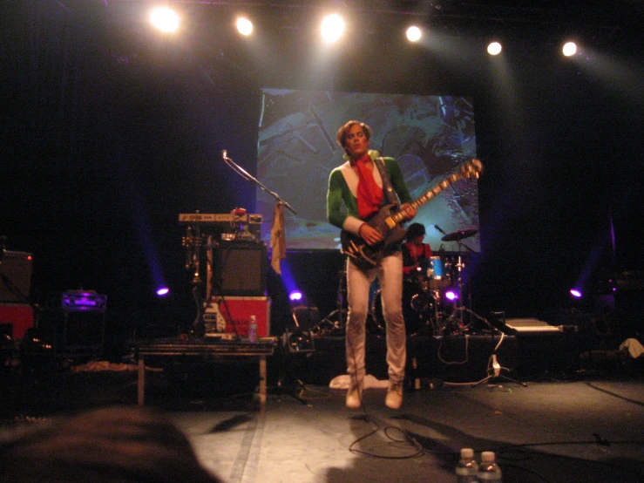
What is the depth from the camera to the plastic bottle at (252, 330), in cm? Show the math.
Edge pixels: (253, 315), (253, 341)
True size parallel to the image plane ≈ 27.6 cm
Size in pixels = 341 - 315 = 26 px
Focal length ≈ 480 px
Depth = focal length × true size / size in pixels = 480 × 27.6 / 26 = 509.5 cm
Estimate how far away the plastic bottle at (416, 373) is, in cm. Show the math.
Edge pixels: (414, 356), (416, 390)
True size parallel to the image plane ≈ 40.0 cm
Size in pixels = √((416 - 414)² + (390 - 356)²) = 34 px
Depth = focal length × true size / size in pixels = 480 × 40.0 / 34 = 564.7 cm
